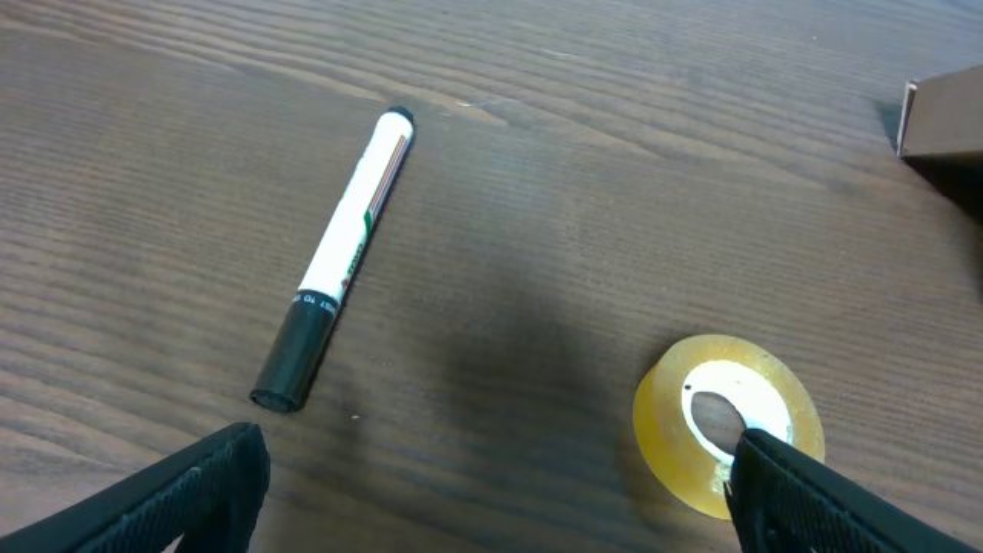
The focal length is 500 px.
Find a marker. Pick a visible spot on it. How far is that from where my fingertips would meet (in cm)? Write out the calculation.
Where the fingertips would meet: pixel (489, 454), depth ≈ 9.5 cm
Marker: pixel (284, 381), depth ≈ 15.6 cm
Forward = object depth - fingertip depth = 15.6 - 9.5 = 6.1 cm
Right of the fingertips ≈ -6.5 cm
Down from the fingertips ≈ -0.1 cm
Distance = √(forward² + right² + down²) = √(6.1² + (-6.5)² + (-0.1)²) = 8.9 cm
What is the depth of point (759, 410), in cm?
16.5
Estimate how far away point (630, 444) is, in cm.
16.6
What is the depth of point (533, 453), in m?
0.16
